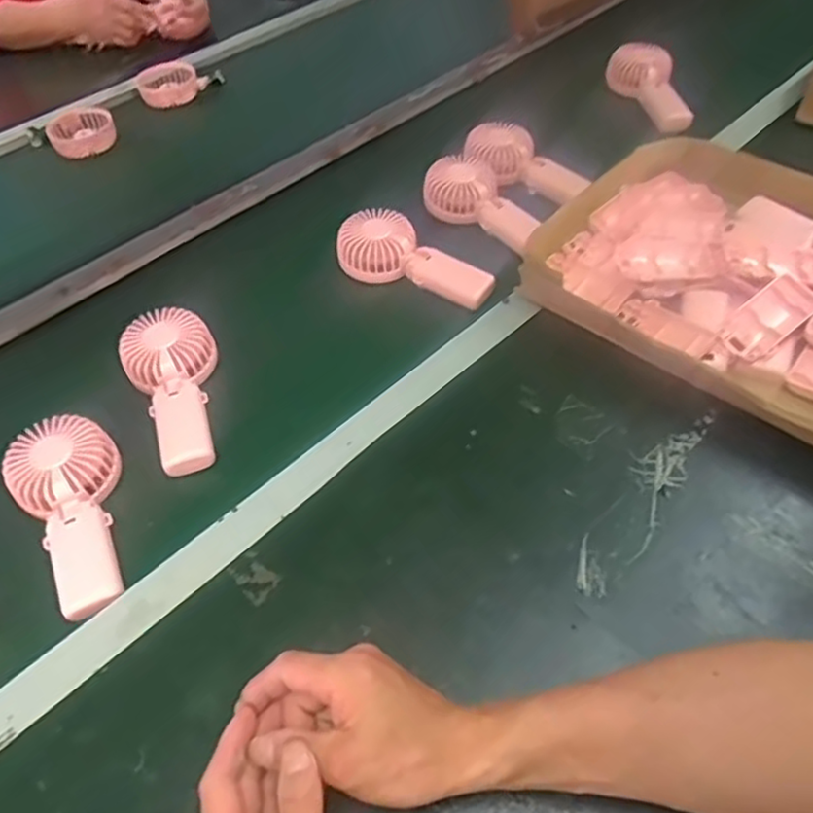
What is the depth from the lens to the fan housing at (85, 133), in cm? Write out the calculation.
Edges: (45, 133), (117, 133)
Physical size across the view ≈ 10.3 cm
Size in pixels = 117 − 45 = 72 px
Focal length ≈ 690 px
Distance from the camera = focal length × physical size / size in pixels = 690 × 10.3 / 72 = 98.7 cm
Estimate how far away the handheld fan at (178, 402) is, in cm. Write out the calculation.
Edges: (151, 311), (212, 465)
Physical size across the view ≈ 15.6 cm
Size in pixels = √((212 − 151)² + (465 − 311)²) = 166 px
Distance from the camera = focal length × physical size / size in pixels = 690 × 15.6 / 166 = 64.8 cm
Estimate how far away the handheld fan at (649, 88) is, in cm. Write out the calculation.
Edges: (613, 52), (693, 120)
Physical size across the view ≈ 14.6 cm
Size in pixels = √((693 − 613)² + (120 − 52)²) = 105 px
Distance from the camera = focal length × physical size / size in pixels = 690 × 14.6 / 105 = 95.9 cm
